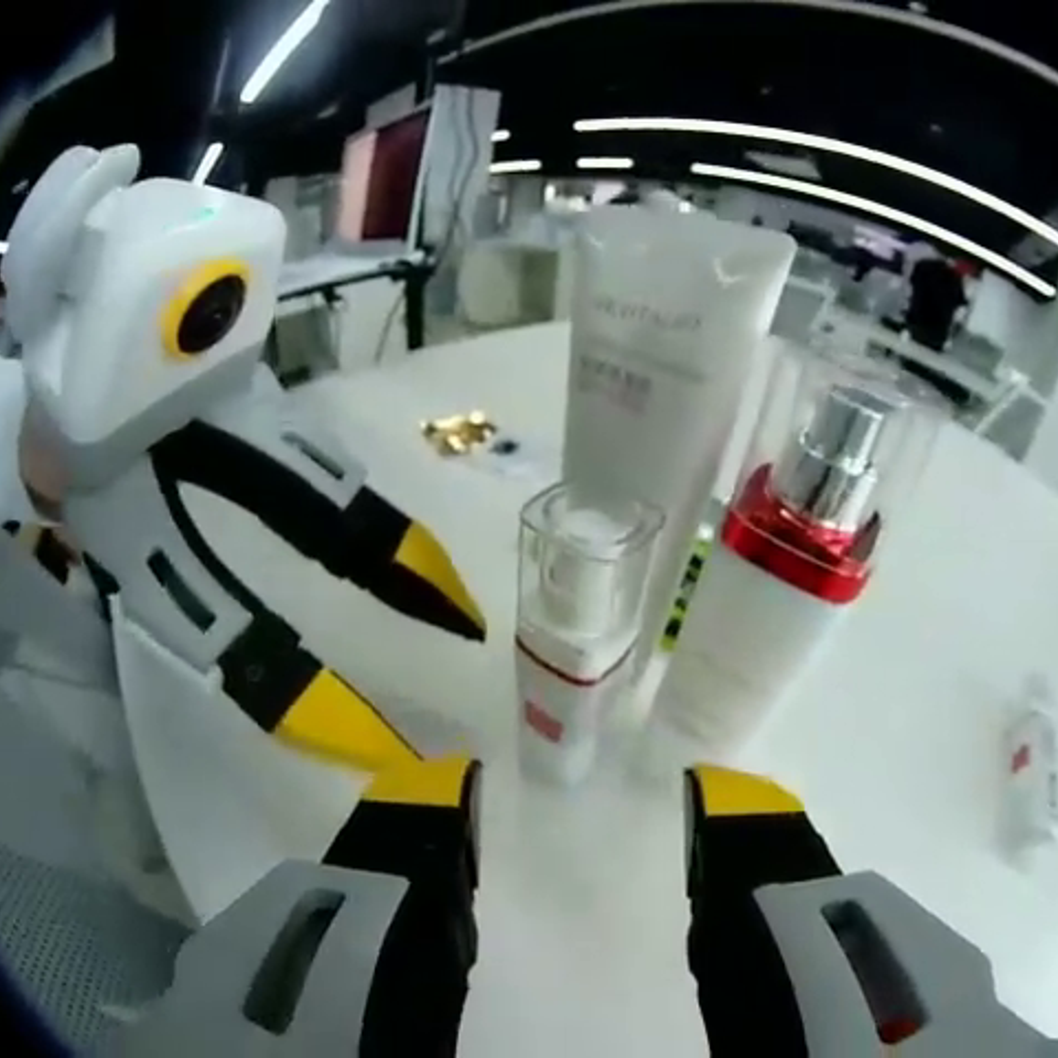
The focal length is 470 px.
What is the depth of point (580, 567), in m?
0.101
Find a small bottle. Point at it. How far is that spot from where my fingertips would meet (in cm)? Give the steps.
Where the fingertips would meet: at (624, 740), depth ≈ 12.8 cm
Small bottle: at (585, 556), depth ≈ 10.0 cm
Forward = object depth - fingertip depth = 10.0 - 12.8 = -2.8 cm
Right of the fingertips ≈ -1.1 cm
Down from the fingertips ≈ -5.4 cm
Distance = √(forward² + right² + down²) = √((-2.8)² + (-1.1)² + (-5.4)²) = 6.2 cm
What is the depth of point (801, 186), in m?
2.874
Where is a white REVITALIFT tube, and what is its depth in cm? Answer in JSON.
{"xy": [677, 287], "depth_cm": 9.5}
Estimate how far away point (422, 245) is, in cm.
56.3
